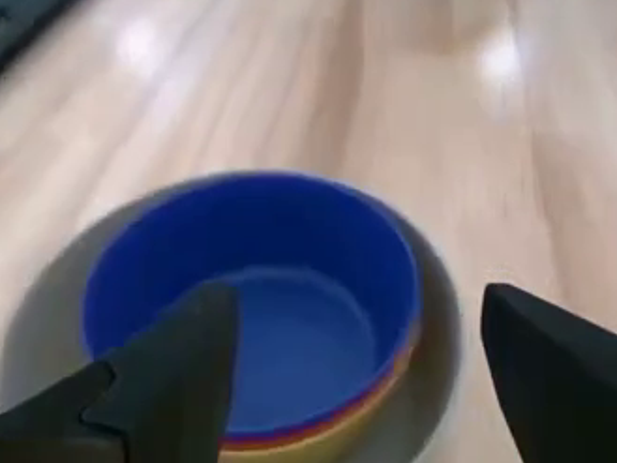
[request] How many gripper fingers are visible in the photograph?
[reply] Two gripper fingers are visible.
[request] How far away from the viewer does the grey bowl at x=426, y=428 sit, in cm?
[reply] 17.3 cm, roughly.
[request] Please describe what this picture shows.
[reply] The picture shows an empty bowl with a blue interior and a yellowish exterior resting inside a larger grey bowl or dish on a light wooden surface, with dark gripper fingers in the foreground.
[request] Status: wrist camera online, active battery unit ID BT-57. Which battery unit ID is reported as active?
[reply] Battery unit BT-57.
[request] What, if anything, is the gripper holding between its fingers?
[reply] The gripper does not appear to be holding anything.
